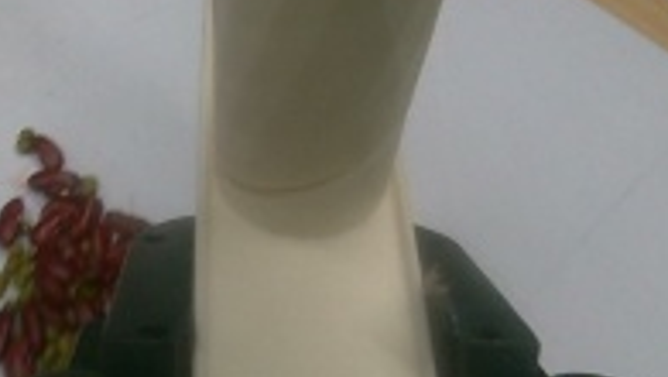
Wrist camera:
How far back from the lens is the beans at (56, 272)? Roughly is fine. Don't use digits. twenty-one centimetres
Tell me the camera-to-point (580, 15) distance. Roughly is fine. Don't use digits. forty centimetres
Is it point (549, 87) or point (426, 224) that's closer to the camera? point (426, 224)
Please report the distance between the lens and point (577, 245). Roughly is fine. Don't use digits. twenty-eight centimetres
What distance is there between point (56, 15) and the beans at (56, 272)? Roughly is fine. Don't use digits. twelve centimetres
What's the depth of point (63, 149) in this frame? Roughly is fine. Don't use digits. twenty-four centimetres
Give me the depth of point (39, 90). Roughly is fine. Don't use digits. twenty-five centimetres
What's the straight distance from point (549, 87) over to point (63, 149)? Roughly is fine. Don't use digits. twenty-one centimetres
